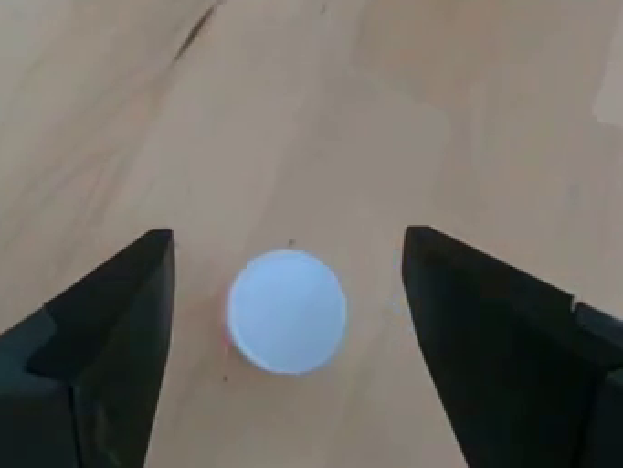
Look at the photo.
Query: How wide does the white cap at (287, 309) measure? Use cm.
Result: 2.7 centimeters
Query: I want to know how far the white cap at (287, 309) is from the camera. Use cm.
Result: 12.8 centimeters
